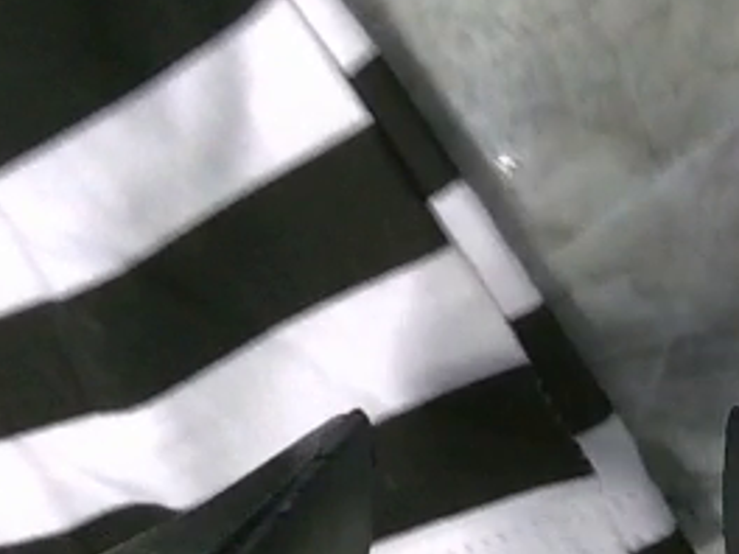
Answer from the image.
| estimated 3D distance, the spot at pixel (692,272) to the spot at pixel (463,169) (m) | 0.034 |
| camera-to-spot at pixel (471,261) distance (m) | 0.153 |
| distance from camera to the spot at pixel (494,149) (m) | 0.145 |
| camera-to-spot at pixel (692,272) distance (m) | 0.140 |
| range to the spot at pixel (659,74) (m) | 0.132 |
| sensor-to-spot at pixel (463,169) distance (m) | 0.148 |
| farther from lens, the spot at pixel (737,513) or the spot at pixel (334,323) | spot at pixel (334,323) |
